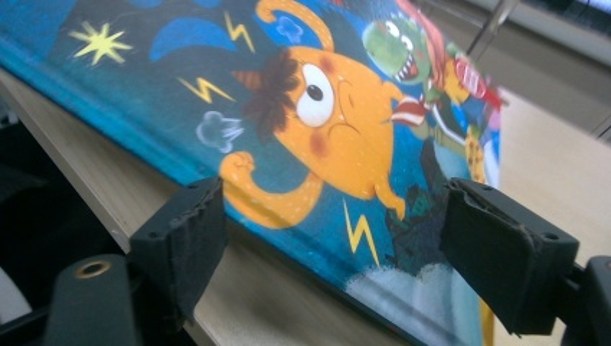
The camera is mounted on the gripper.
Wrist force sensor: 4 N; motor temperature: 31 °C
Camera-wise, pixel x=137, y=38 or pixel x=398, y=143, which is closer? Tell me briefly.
Going with pixel x=137, y=38.
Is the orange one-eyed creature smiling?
No, its mouth is turned down in a frown.
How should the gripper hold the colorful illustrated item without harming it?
Grip it gently by the edge so the printed surface isn't scratched or dented.
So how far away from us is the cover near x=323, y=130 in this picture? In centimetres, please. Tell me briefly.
Looks like 14.9cm.
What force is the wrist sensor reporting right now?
The wrist sensor is reporting a force of 4 N.
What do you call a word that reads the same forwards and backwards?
A palindrome
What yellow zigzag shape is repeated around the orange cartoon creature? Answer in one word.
Lightning
